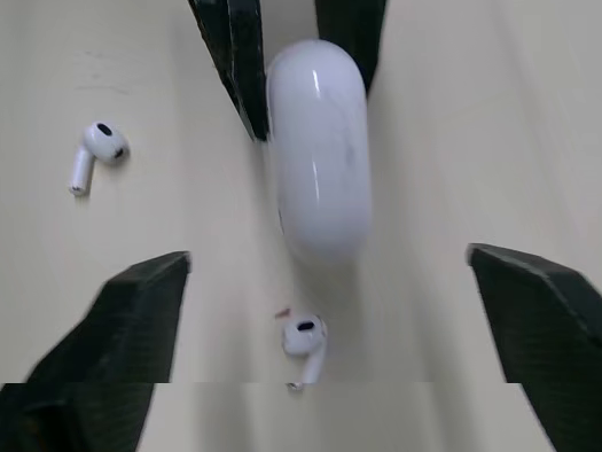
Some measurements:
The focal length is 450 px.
<question>Compute the depth of the point at (x=447, y=434) in camera coordinates. A rough figure will do.</question>
<answer>172 millimetres.</answer>
<question>Compute the depth of the point at (x=505, y=63) in camera coordinates. A rough figure will do.</question>
<answer>218 millimetres.</answer>
<question>Compute the depth of the point at (x=87, y=166) in camera coordinates. A rough figure will do.</question>
<answer>177 millimetres.</answer>
<question>Compute the depth of the point at (x=131, y=212) in camera coordinates. A rough figure will do.</question>
<answer>178 millimetres.</answer>
<question>Compute the depth of the point at (x=443, y=219) in camera coordinates. A rough figure will do.</question>
<answer>193 millimetres.</answer>
